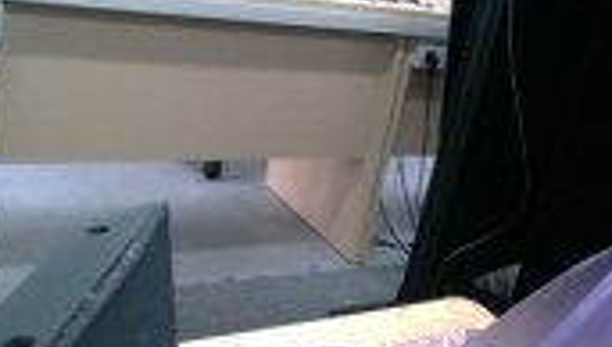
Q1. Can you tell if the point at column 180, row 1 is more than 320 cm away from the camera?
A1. nope

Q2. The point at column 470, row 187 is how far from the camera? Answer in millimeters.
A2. 1742 mm

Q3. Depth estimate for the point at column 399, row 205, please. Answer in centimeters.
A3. 248.5 cm

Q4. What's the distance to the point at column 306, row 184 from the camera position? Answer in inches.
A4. 94.9 in

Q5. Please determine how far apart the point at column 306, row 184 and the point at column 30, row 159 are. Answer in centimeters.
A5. 94.7 cm

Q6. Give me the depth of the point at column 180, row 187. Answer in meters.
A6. 2.446 m

